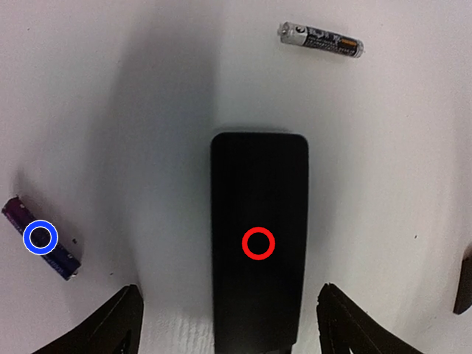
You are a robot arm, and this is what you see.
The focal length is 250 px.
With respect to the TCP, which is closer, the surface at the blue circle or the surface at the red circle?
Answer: the surface at the red circle
